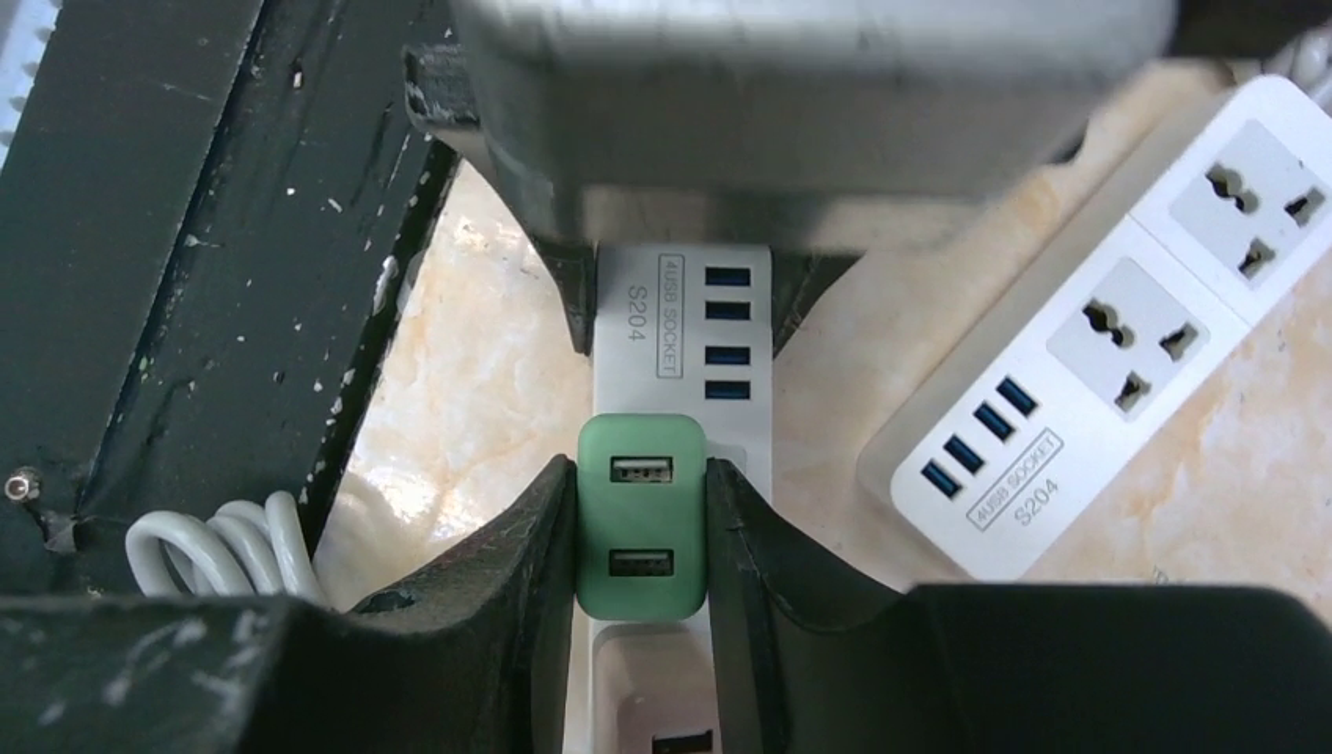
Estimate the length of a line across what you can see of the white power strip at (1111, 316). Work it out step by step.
Real size ≈ 5.6 cm
Endpoints: (1044, 253), (1192, 391)
Size in pixels = sqrt((1192 - 1044)^2 + (391 - 253)^2) = 202 px
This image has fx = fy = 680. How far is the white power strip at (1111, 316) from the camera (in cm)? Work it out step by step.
Depth = focal length * real size / size in pixels = 680 * 5.6 / 202 = 18.9 cm
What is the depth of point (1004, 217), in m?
0.222
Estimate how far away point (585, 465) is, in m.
0.131
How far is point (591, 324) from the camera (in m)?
0.189
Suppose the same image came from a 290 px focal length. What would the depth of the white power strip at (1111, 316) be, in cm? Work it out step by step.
Depth = focal length * real size / size in pixels = 290 * 5.6 / 202 = 8.0 cm
